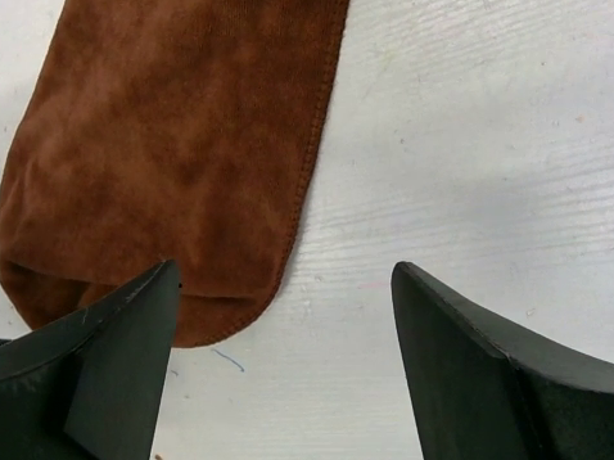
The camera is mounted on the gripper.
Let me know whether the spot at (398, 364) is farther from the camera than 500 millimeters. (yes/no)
no
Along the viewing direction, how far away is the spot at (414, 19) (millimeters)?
220 millimeters
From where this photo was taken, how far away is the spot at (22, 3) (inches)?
11.2 inches
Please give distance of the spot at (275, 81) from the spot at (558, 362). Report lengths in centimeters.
19.5 centimeters
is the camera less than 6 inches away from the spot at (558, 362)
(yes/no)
yes
